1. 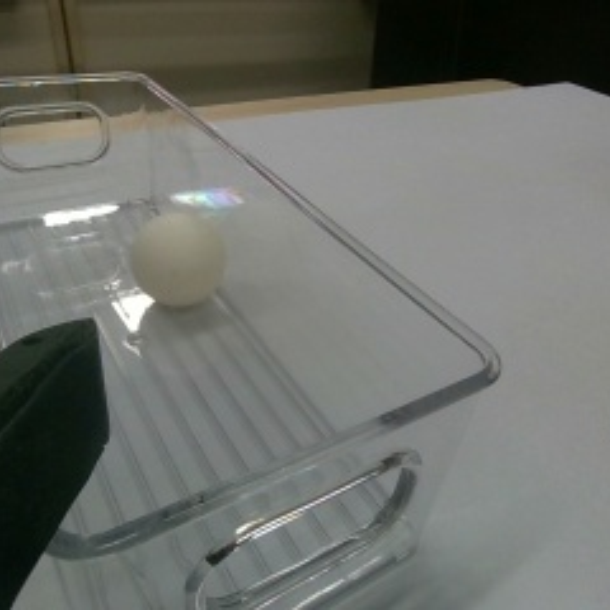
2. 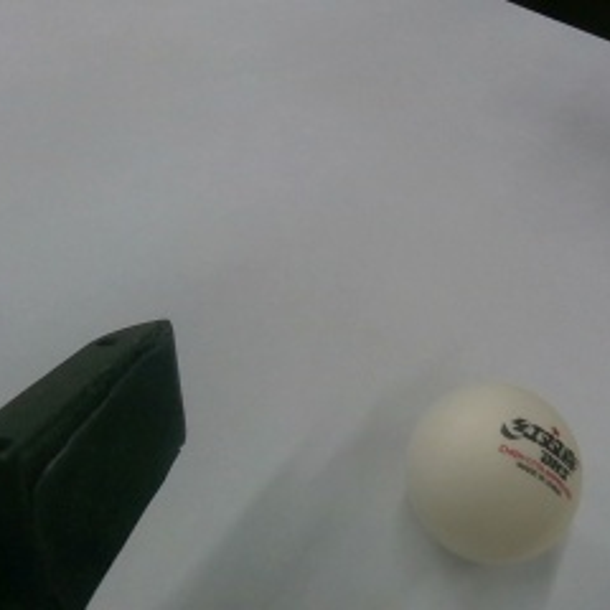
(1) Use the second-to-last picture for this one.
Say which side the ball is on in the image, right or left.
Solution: Left
